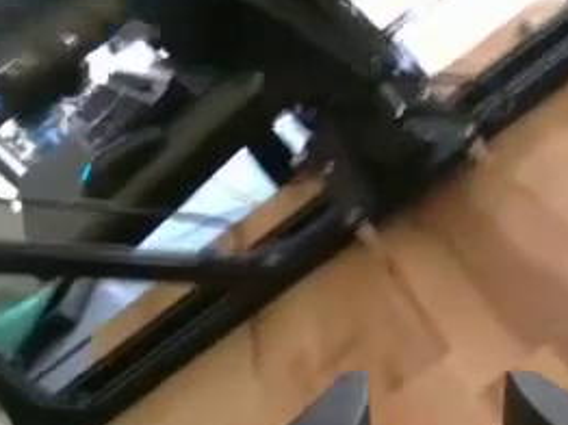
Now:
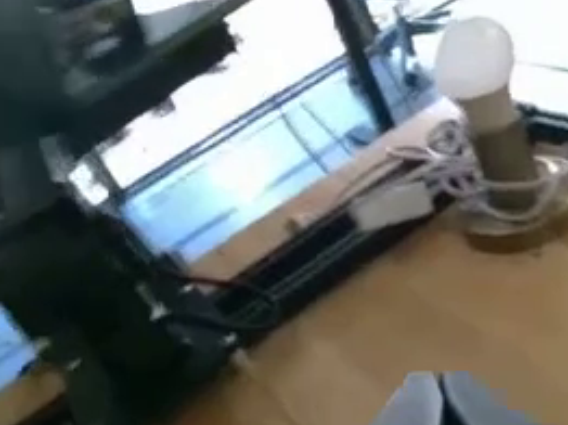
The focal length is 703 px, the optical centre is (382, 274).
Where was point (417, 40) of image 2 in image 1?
out of view
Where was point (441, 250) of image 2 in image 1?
out of view
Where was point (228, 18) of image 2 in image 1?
out of view
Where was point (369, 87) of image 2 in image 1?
out of view
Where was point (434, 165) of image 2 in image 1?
out of view
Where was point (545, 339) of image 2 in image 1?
out of view
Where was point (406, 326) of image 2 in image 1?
out of view
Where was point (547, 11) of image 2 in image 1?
out of view
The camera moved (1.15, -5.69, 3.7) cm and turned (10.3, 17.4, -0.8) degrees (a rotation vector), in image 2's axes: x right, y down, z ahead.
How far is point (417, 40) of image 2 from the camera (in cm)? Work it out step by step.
Match in image 1: out of view, so can't triangulate
Depth by eye ≈ 343.2 cm
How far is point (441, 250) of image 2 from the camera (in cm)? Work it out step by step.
Match in image 1: out of view, so can't triangulate
Depth by eye ≈ 52.6 cm
